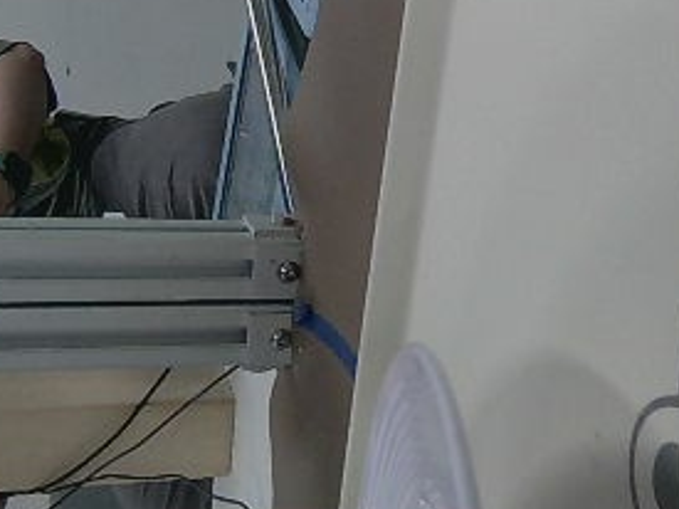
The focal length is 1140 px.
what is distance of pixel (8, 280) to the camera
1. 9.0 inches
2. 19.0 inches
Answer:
2. 19.0 inches
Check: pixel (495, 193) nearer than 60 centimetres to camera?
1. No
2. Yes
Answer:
2. Yes
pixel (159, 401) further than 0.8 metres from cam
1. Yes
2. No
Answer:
1. Yes
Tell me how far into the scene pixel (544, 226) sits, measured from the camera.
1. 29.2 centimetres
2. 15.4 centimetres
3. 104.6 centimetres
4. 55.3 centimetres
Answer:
1. 29.2 centimetres
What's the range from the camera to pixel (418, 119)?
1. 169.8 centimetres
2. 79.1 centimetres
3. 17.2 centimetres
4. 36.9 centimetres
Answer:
4. 36.9 centimetres
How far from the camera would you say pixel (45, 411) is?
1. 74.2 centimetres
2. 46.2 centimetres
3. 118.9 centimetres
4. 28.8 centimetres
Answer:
3. 118.9 centimetres
